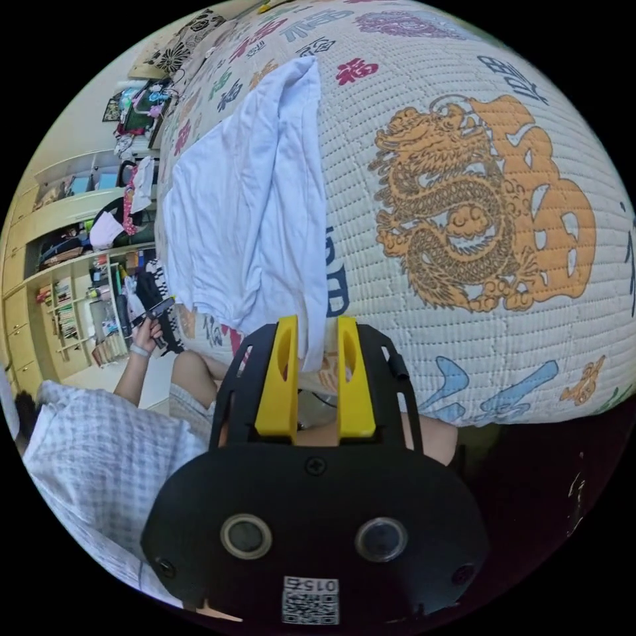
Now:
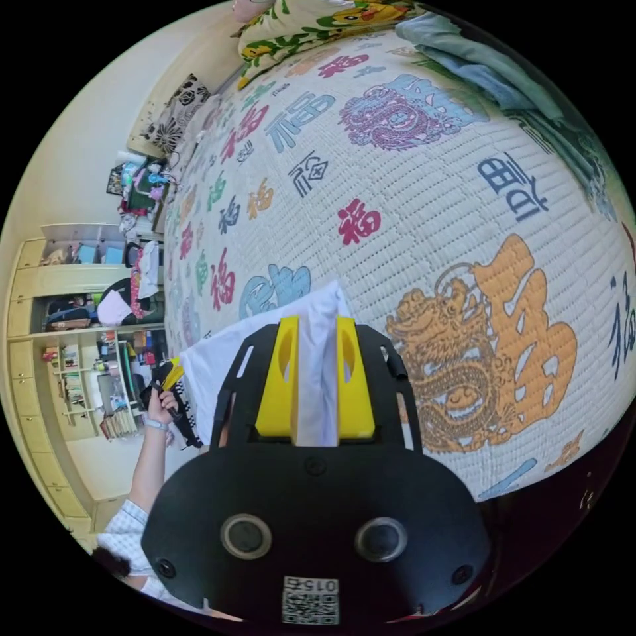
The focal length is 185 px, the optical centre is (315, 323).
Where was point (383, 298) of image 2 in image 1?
[375, 116]
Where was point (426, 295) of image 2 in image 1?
[421, 111]
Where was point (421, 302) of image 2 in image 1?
[415, 117]
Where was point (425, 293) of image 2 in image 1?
[419, 110]
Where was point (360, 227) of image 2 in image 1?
[357, 72]
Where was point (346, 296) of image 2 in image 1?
[336, 120]
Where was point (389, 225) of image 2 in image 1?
[386, 70]
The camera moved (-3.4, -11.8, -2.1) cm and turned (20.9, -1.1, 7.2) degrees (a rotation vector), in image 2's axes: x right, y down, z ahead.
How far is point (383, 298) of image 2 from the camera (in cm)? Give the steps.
Match in image 1: (375, 116)
Lens distortion: too large to triangulate
Depth ≈ 17.7 cm
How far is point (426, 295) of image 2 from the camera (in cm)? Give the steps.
Match in image 1: (421, 111)
Lens distortion: too large to triangulate
Depth ≈ 15.1 cm
